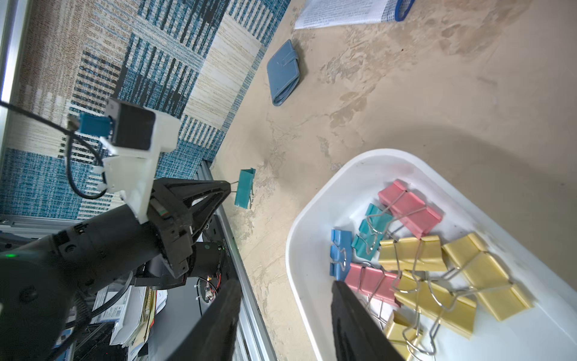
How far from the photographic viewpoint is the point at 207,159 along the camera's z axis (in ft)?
2.170

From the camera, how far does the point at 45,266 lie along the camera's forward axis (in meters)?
0.126

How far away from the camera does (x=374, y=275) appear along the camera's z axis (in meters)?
0.209

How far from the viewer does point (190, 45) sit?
1.585ft

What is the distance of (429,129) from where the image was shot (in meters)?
0.209

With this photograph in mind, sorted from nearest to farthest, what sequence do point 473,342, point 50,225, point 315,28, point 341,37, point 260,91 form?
point 473,342, point 341,37, point 315,28, point 260,91, point 50,225

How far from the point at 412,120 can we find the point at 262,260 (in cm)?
29.2

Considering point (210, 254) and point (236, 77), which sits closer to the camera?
point (210, 254)

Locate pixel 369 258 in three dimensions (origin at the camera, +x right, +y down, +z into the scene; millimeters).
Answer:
(90, 79, 213)

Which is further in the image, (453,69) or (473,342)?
(453,69)

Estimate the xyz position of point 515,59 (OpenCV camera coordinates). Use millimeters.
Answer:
(198, -95, 173)

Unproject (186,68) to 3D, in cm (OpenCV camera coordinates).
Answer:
(-24.3, -25.5, 50.4)

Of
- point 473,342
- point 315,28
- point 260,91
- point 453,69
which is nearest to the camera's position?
point 473,342

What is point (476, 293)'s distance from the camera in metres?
0.148

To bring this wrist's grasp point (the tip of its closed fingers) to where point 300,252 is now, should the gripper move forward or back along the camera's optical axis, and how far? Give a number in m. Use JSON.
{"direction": "forward", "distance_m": 0.135}

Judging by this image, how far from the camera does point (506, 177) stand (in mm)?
163

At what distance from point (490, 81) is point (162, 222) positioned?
30.8cm

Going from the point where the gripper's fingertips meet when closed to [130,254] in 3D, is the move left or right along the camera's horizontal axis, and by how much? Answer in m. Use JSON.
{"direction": "left", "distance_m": 0.123}

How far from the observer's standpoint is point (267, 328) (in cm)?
31.1

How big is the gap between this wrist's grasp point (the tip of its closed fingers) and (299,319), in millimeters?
221

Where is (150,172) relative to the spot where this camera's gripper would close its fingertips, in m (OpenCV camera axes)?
(-0.102, -0.055, 0.058)

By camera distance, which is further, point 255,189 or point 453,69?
point 255,189

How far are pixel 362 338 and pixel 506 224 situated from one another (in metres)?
0.178

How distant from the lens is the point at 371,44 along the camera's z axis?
0.283m

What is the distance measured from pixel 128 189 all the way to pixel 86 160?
0.510m

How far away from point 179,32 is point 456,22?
51.3 cm

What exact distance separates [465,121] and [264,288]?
331 mm
